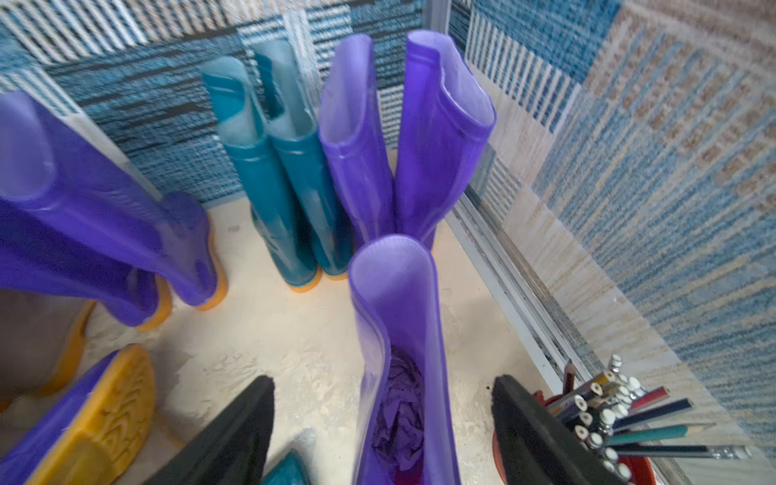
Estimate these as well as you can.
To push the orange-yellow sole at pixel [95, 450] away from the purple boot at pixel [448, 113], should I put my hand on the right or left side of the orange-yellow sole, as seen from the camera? right
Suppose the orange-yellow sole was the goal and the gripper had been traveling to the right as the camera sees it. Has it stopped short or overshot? overshot
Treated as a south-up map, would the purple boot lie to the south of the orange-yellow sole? yes
